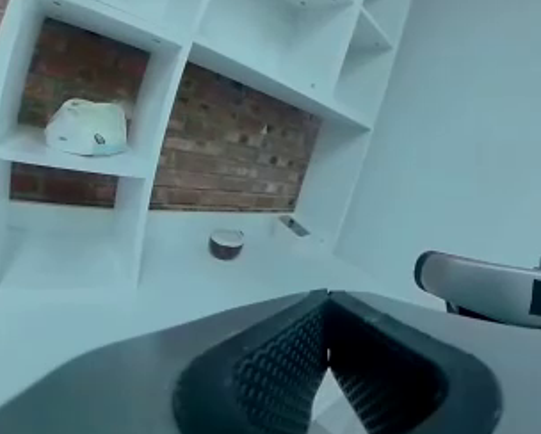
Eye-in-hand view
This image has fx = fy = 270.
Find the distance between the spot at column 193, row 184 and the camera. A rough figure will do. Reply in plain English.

Somewhere near 91 cm.

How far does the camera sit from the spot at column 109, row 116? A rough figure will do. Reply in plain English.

Around 47 cm.

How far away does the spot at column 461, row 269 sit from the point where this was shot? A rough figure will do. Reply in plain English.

13 cm, roughly.

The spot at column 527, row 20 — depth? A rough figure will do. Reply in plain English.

The spot at column 527, row 20 sits about 60 cm away.

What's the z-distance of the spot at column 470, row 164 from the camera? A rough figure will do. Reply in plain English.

86 cm, roughly.

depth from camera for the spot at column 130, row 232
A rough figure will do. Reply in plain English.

It's 55 cm away.

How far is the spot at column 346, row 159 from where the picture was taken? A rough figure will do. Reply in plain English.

97 cm, roughly.

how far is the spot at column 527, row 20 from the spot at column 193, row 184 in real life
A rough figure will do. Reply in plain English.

I'd say 151 cm.

